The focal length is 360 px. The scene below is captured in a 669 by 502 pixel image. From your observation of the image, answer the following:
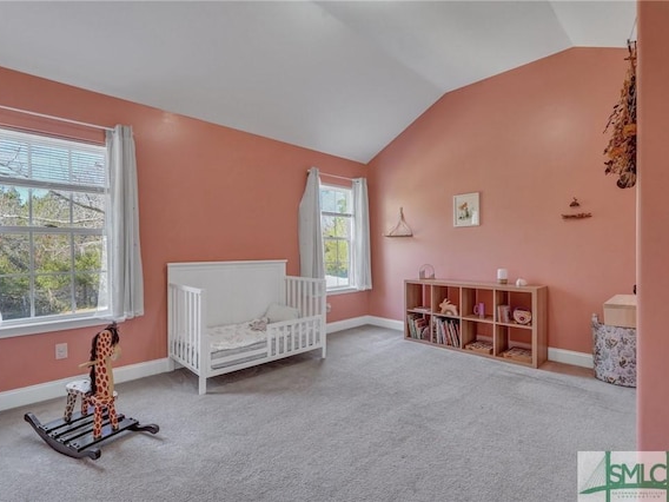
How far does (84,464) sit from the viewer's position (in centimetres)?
185

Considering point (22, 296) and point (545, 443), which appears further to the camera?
point (22, 296)

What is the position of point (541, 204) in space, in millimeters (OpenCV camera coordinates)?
(2109, -478, 3728)

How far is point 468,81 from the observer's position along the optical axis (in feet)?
13.7

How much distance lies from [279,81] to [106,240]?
2.10 m

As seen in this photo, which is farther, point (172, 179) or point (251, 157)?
point (251, 157)

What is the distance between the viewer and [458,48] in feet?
11.3

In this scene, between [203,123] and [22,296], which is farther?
[203,123]

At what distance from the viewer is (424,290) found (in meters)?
4.61

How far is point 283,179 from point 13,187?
249 cm

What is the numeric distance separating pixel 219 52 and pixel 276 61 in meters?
0.50

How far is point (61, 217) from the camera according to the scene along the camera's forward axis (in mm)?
2779

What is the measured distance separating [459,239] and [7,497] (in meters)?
4.27

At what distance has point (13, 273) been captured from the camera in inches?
100.0

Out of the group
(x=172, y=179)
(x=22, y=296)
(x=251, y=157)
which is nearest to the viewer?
(x=22, y=296)

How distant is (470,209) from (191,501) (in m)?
3.82

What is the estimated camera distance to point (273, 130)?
4.00 m

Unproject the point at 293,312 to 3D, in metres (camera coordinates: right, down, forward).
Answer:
(-0.43, 0.65, 3.74)

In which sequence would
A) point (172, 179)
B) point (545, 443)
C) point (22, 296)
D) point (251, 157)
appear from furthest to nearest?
1. point (251, 157)
2. point (172, 179)
3. point (22, 296)
4. point (545, 443)

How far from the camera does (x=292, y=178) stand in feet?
14.3

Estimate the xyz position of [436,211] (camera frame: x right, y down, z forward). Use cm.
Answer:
(128, -50, 454)

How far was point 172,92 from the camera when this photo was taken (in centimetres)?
309

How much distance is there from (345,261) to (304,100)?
2.30 metres
